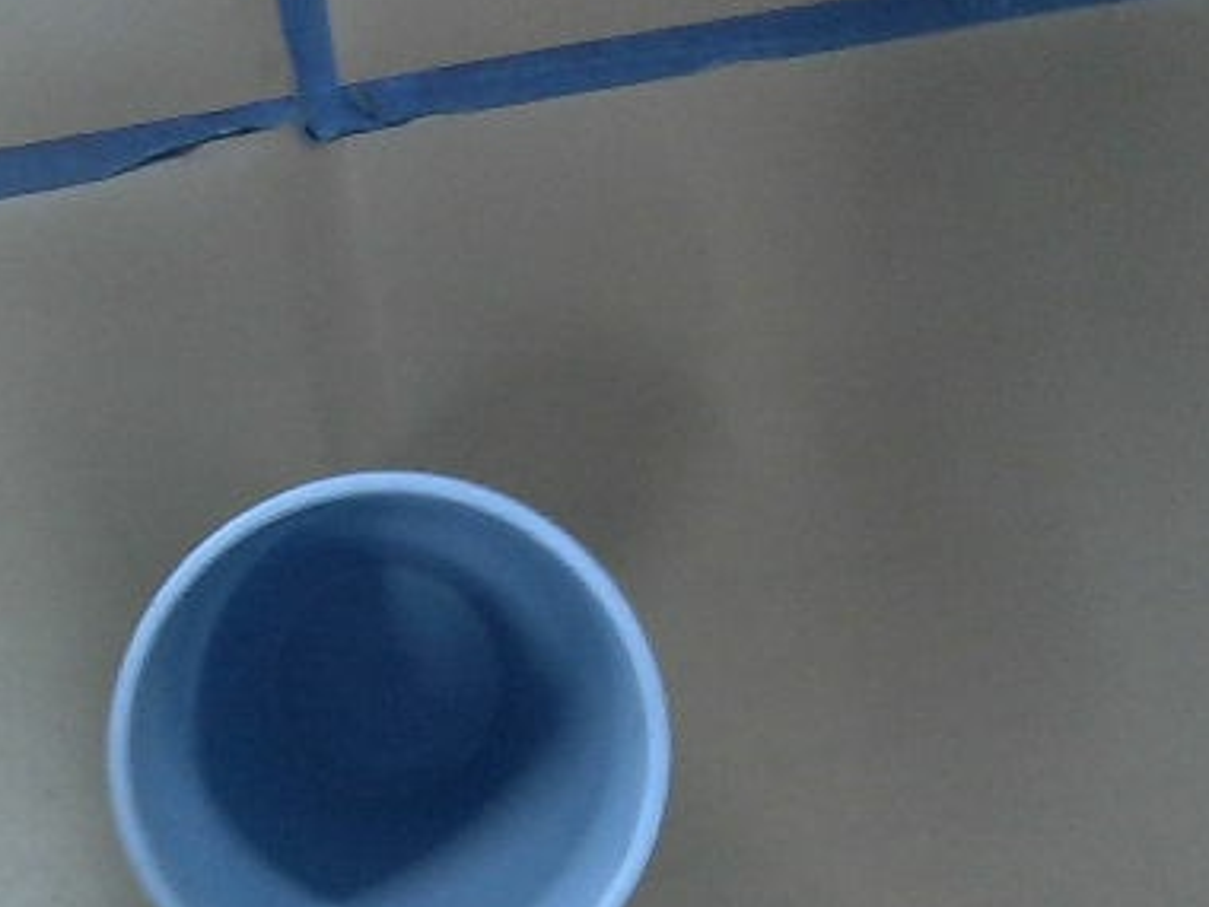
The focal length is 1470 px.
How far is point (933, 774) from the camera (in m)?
0.318
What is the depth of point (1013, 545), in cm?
31.4
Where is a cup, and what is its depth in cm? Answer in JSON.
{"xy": [392, 736], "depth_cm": 30.8}
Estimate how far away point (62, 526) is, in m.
0.310
